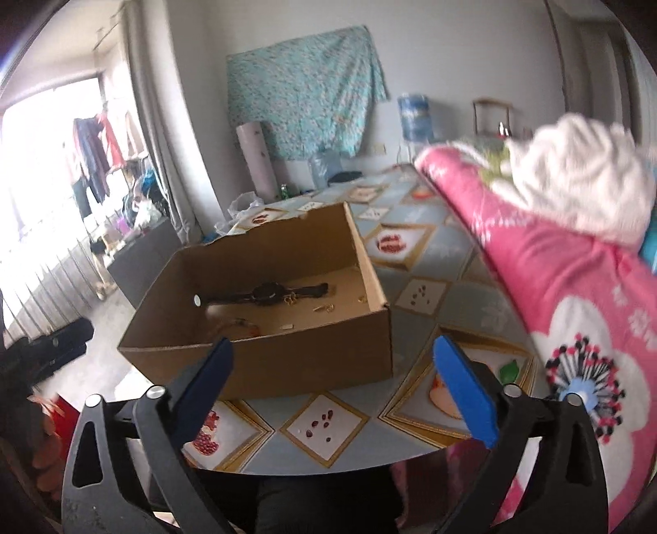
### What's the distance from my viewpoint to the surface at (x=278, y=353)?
19.6 centimeters.

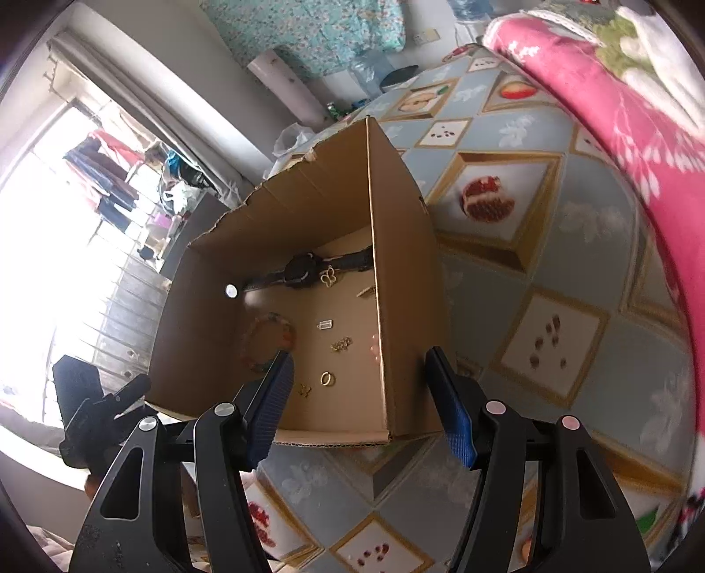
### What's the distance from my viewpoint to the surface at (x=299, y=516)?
16.2 centimeters.

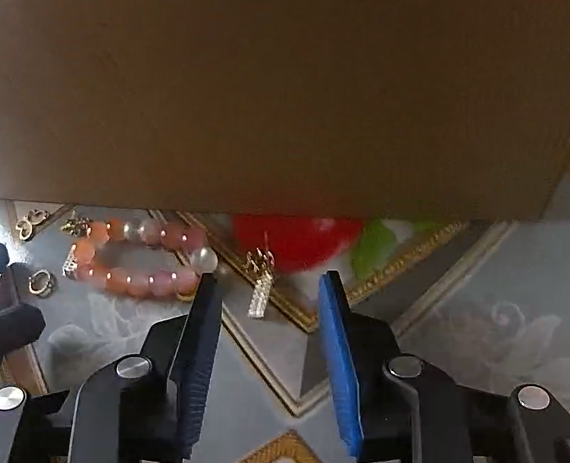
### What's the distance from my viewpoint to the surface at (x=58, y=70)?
11.4 centimeters.

